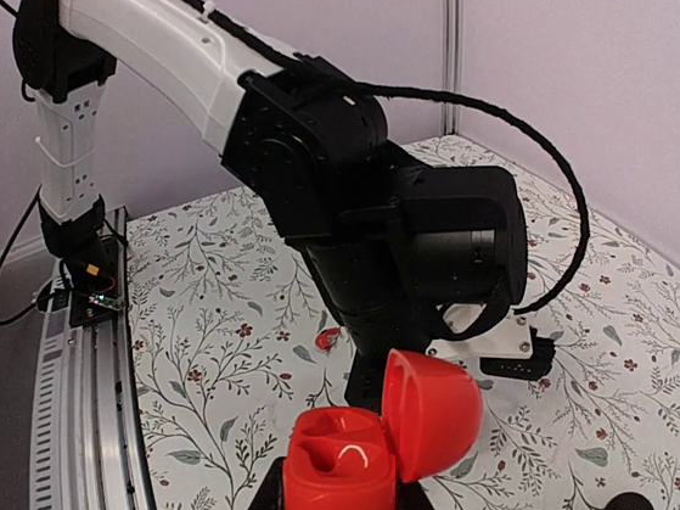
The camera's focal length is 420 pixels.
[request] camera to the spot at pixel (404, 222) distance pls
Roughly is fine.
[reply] 8 inches
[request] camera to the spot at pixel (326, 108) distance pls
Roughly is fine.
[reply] 8 inches
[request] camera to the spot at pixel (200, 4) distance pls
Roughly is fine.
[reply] 8 inches
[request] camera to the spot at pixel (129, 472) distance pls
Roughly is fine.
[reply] 12 inches
